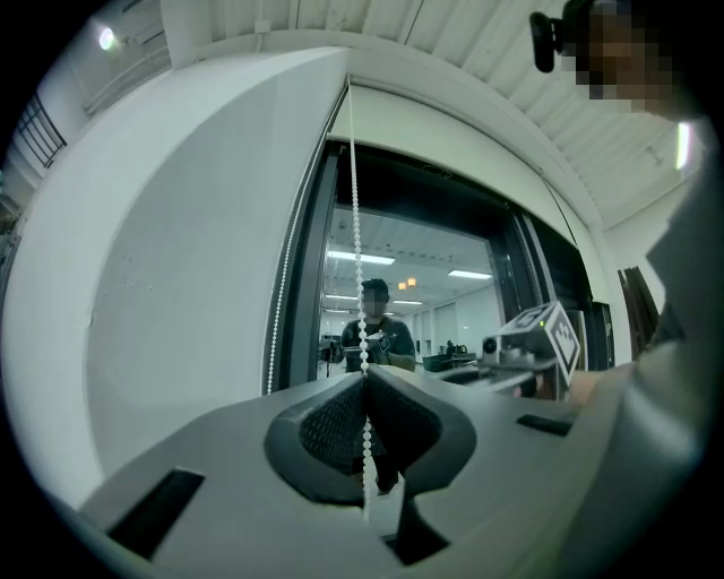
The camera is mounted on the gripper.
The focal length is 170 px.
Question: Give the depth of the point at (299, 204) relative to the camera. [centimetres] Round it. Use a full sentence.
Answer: The estimated depth of the point at (299, 204) from the camera is 32 centimetres.

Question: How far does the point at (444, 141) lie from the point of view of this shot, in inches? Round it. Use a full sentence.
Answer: Relative to the camera, the point at (444, 141) sits at a depth of 20 inches.

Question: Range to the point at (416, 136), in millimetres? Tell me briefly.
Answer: The depth of the point at (416, 136) is 485 millimetres.

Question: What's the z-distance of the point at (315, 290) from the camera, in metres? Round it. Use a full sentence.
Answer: In this image, the depth of the point at (315, 290) is roughly 0.31 metres.

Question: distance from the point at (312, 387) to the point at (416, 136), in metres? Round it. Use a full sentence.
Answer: The actual distance between the point at (312, 387) and the point at (416, 136) is close to 0.76 metres.

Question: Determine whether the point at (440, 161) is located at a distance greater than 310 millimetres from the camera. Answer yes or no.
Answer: yes

